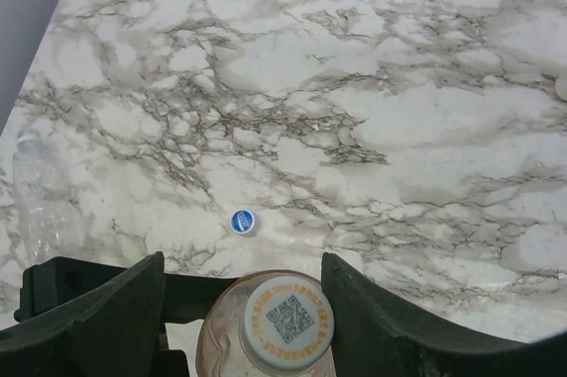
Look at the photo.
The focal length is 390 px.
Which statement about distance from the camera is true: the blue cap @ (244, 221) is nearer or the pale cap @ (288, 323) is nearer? the pale cap is nearer
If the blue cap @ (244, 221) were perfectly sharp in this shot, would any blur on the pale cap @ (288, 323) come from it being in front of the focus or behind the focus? in front of the focus
